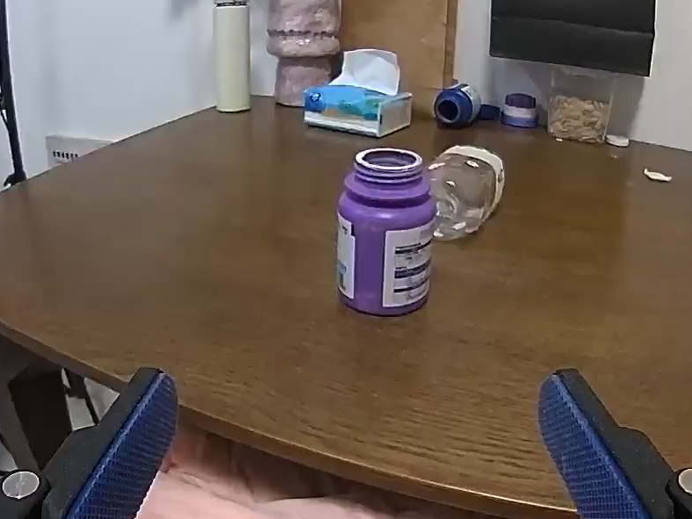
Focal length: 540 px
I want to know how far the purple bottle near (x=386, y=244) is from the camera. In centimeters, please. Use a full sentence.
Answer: Seen from the camera, the purple bottle near (x=386, y=244) lies at a depth of 32.5 centimeters.
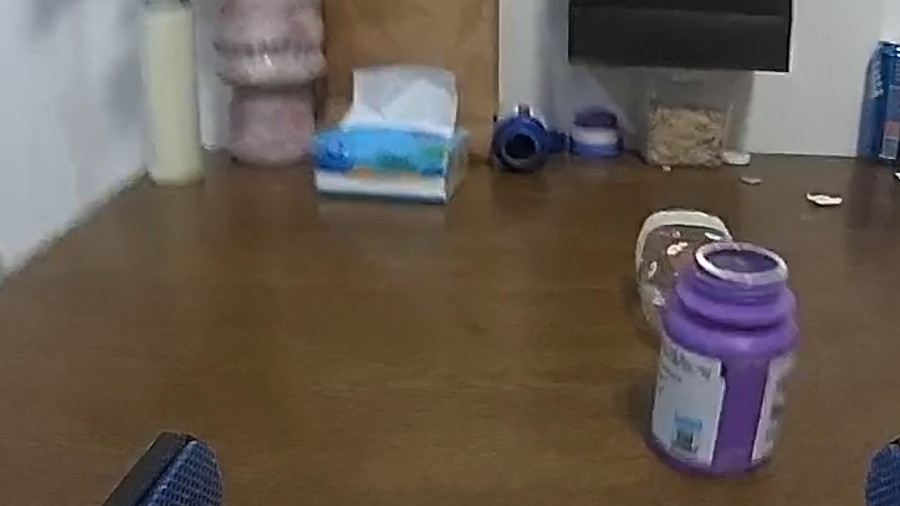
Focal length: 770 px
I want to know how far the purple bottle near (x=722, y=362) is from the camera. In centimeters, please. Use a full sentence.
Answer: Seen from the camera, the purple bottle near (x=722, y=362) lies at a depth of 31.8 centimeters.
